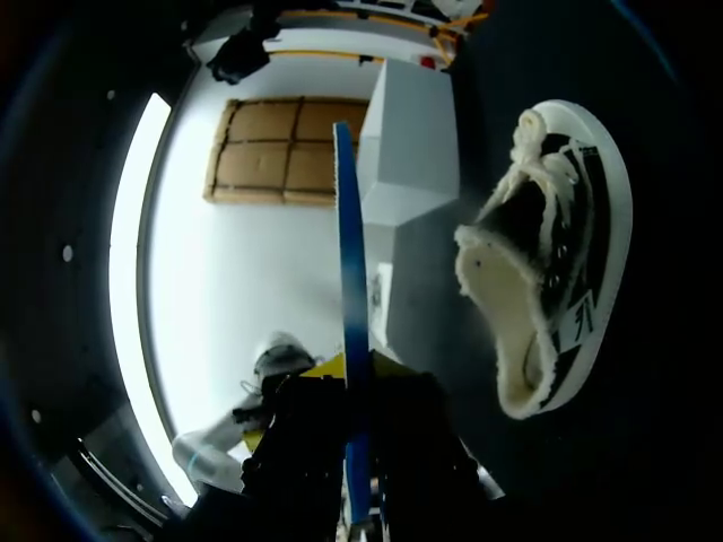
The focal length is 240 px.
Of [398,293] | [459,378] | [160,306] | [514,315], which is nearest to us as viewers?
[514,315]

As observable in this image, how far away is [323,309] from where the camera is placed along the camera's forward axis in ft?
5.142

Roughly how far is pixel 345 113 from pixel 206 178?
41.41 inches

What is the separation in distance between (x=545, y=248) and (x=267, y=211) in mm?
1609

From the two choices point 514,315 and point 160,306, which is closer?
point 514,315

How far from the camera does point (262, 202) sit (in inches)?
56.15

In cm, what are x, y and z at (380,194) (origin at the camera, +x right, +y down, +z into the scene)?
(3.2, -12.9, 41.0)

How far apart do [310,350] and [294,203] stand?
0.997 metres

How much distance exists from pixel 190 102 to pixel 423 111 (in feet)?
7.330

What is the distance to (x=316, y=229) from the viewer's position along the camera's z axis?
1533 millimetres

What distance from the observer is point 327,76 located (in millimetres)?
1448

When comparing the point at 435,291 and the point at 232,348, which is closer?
the point at 435,291

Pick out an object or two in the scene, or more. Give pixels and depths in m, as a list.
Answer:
- insole (351, 283): 0.081 m

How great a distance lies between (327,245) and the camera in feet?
5.073

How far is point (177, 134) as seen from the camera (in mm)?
1324

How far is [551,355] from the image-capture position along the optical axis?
9.7 cm

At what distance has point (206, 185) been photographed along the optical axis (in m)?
1.313

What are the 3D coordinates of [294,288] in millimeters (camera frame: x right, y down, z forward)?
(-443, 137, 1527)
